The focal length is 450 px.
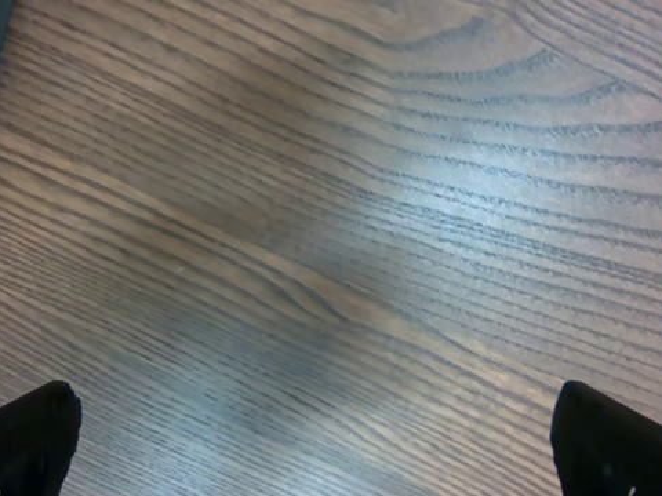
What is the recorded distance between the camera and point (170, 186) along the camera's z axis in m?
0.19

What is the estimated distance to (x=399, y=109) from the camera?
0.19m

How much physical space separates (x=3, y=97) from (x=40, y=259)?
2.83 inches

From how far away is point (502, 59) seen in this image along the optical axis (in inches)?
7.24

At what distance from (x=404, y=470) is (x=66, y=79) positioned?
229mm

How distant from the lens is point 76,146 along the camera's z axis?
7.38 inches

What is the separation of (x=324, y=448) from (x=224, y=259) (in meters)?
0.10

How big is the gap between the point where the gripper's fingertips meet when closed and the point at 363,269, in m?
0.10

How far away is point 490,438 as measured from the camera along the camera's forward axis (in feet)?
0.67

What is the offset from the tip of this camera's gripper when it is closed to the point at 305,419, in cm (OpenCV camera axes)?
(-0.6, 4.4, 10.8)

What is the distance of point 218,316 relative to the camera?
0.20m

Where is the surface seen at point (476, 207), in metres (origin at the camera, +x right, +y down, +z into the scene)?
(0.061, -0.017, 0.192)

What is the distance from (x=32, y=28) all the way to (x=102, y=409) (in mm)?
171

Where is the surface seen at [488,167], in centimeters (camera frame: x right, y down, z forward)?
(6.5, -3.4, 19.0)

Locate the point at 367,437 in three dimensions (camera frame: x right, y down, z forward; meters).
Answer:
(0.016, 0.086, 0.205)

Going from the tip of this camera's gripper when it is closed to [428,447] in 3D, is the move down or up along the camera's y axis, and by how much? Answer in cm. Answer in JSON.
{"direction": "down", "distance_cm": 5.7}

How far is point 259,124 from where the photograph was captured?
0.19 meters

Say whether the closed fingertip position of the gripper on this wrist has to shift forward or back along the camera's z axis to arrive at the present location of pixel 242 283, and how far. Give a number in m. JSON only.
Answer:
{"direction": "forward", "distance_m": 0.100}

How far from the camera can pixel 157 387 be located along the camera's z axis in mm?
201

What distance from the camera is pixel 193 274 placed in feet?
0.64

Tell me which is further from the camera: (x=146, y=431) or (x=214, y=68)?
(x=146, y=431)

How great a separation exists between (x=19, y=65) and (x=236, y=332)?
0.15 meters

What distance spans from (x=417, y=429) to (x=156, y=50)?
20.0 cm
